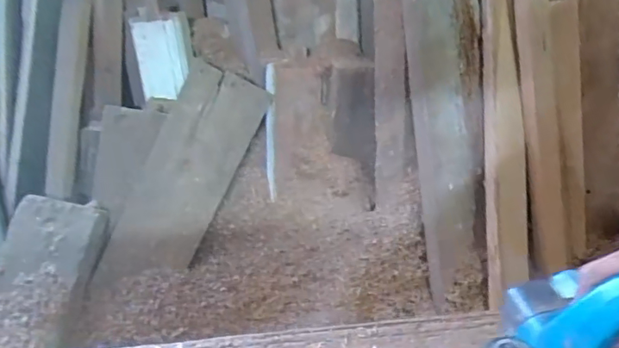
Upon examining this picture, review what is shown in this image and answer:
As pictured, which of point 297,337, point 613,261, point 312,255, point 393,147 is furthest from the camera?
point 312,255

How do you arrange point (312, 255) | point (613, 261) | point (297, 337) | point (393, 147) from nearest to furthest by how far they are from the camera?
point (613, 261) → point (297, 337) → point (393, 147) → point (312, 255)

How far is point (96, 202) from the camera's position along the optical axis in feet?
3.909

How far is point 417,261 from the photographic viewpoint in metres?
1.133

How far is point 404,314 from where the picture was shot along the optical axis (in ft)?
3.775

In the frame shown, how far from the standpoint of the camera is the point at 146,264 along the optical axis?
1.202 m

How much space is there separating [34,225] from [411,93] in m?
0.916

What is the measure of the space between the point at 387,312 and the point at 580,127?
0.615 meters

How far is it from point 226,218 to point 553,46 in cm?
83.9

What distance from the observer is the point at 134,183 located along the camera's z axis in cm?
118.3

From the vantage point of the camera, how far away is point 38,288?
1.168 meters

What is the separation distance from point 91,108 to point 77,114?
3.8 centimetres

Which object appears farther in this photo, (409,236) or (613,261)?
(409,236)

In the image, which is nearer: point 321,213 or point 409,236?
point 409,236

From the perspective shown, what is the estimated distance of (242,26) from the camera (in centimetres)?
133.3

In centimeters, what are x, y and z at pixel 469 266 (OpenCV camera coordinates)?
(34.8, 20.2, 112.7)

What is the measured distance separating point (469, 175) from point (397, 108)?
0.699ft

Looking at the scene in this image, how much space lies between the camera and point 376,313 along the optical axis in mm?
1161

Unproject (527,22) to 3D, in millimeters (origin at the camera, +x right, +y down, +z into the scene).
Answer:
(451, -313, 1071)

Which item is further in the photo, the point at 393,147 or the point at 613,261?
the point at 393,147

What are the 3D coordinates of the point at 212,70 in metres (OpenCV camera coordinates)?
(-0.225, -0.241, 1.202)

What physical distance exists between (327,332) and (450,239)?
0.571 m

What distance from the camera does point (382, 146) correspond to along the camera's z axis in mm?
1133
